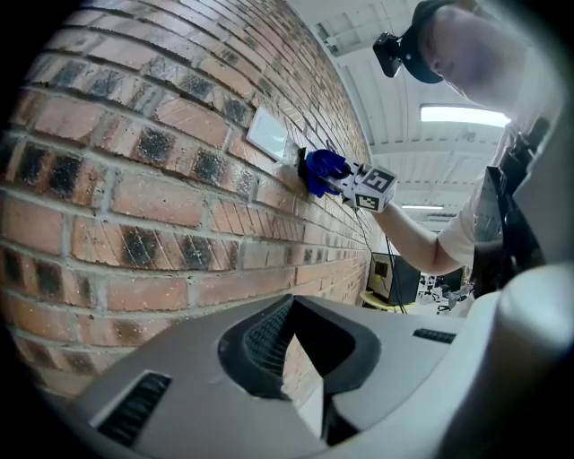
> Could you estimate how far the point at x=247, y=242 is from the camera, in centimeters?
~23.4 cm.
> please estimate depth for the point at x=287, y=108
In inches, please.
~11.1 in.
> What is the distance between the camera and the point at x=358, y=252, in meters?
~1.052 m.
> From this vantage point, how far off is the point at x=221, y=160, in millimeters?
~184 mm.
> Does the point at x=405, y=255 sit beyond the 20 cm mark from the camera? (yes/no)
Yes.
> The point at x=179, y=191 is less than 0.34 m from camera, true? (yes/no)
Yes.
